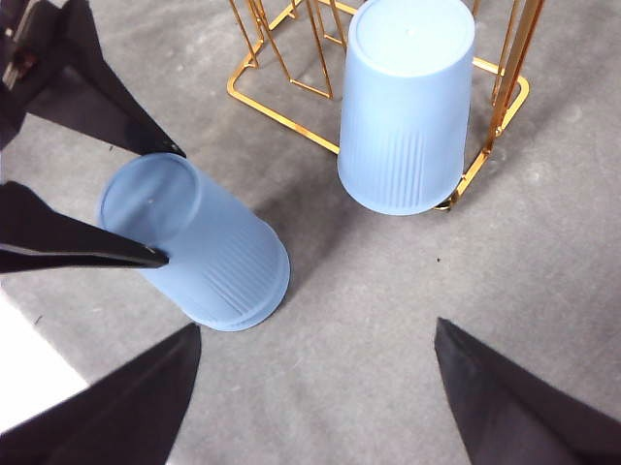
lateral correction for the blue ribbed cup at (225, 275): Left
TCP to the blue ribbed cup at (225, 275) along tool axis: 11.7 centimeters
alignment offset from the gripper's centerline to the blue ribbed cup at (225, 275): 5.3 centimeters left, then 4.0 centimeters down
